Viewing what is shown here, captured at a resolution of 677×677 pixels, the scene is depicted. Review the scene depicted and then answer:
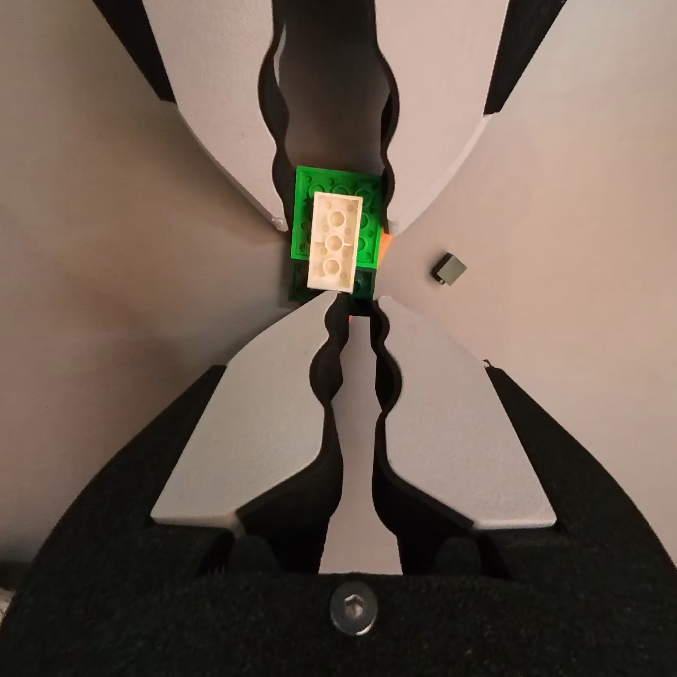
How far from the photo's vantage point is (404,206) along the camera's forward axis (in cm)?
12.2

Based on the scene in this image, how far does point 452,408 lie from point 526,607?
3.9 centimetres

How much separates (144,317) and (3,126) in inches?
3.18

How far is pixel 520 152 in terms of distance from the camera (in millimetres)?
147

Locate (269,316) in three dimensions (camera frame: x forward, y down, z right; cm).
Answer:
(17.0, -0.9, -2.8)

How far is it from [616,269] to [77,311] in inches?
8.76

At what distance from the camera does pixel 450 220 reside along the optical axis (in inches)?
6.12

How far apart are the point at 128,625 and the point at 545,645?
4.9 cm

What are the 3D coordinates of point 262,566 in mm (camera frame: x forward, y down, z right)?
(58, 32, -10)

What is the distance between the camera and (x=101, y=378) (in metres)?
0.180

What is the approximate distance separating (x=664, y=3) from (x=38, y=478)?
31.7cm

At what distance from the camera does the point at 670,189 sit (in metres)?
0.149

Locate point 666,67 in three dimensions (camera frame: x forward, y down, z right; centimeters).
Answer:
(13.6, -9.8, 11.8)

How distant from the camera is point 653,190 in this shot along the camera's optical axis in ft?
0.491

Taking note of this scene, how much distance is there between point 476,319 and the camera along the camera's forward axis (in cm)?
16.8

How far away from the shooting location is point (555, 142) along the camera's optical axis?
0.145 m

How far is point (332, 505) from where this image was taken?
79 millimetres
